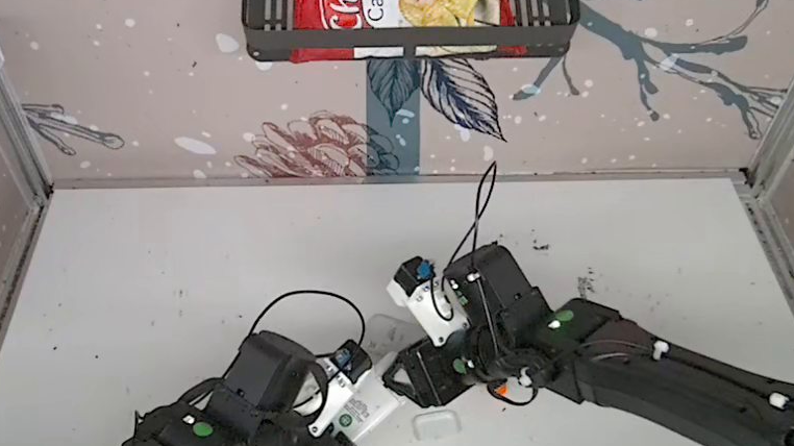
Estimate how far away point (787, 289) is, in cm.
111.7
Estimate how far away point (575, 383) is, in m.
0.626
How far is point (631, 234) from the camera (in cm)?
118.4
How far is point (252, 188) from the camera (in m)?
1.267
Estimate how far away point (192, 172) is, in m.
1.265
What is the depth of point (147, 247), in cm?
116.0
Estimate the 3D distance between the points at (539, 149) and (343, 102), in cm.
32.9
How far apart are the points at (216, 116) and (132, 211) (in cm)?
21.0
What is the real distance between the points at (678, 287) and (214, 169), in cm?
75.0
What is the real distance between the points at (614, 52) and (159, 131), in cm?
70.6
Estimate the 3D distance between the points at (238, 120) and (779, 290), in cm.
85.2
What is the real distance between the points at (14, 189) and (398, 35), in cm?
71.2
